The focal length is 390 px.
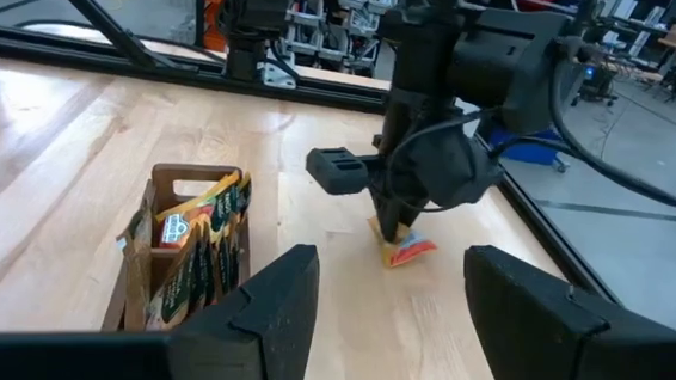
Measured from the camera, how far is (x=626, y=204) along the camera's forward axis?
2.450 metres

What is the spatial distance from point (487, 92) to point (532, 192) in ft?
7.751

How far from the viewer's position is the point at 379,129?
0.605 meters

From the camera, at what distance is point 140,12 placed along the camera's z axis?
3.166m

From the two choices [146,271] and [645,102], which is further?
[645,102]

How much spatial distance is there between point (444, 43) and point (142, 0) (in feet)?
12.965

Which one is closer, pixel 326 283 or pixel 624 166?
pixel 326 283

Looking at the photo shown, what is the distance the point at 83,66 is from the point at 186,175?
386 mm

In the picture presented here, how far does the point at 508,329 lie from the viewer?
7.9 centimetres

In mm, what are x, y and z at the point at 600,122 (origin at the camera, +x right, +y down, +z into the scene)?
(2756, -710, 3877)

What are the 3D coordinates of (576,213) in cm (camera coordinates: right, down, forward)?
(143.2, 14.0, 223.1)

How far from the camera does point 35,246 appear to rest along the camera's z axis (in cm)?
30.0

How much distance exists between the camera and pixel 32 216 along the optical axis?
0.323 meters

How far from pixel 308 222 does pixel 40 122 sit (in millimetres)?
325

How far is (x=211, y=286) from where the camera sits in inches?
8.49

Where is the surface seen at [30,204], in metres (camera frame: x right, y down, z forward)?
(-0.261, 0.013, 0.334)

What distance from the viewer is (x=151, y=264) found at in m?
0.249

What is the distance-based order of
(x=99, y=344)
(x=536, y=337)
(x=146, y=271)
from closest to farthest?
1. (x=99, y=344)
2. (x=536, y=337)
3. (x=146, y=271)

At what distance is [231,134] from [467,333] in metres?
0.363

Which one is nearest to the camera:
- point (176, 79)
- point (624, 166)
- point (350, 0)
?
point (176, 79)

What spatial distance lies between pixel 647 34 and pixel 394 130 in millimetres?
5761

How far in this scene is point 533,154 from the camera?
2.658 metres
